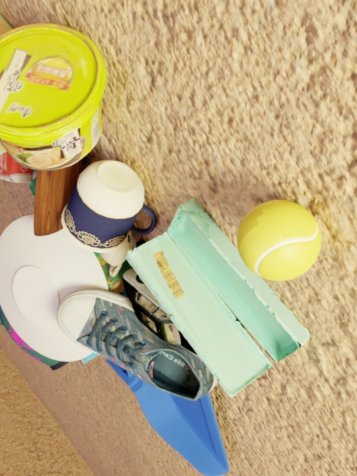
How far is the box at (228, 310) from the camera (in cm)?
62.5
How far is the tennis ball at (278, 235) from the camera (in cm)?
48.7
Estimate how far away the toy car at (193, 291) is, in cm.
75.5
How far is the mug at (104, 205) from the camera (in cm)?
71.8
